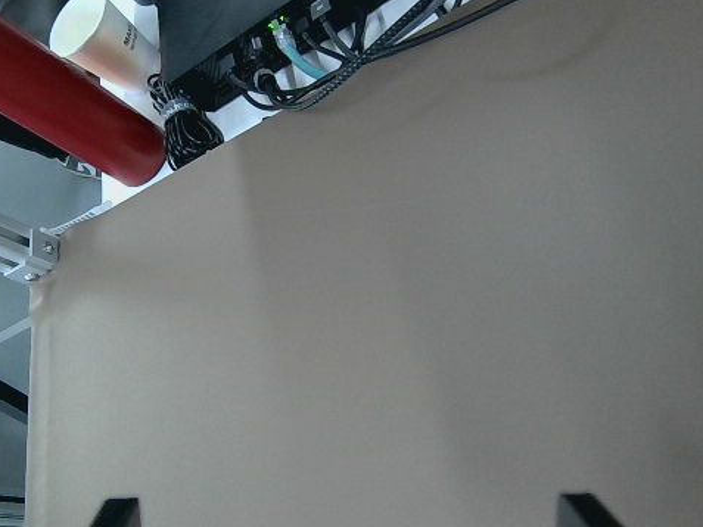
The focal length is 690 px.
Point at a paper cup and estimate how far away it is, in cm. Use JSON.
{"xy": [93, 34], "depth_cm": 58.8}
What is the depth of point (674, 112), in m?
0.31
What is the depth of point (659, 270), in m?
0.29
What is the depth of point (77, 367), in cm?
47.8
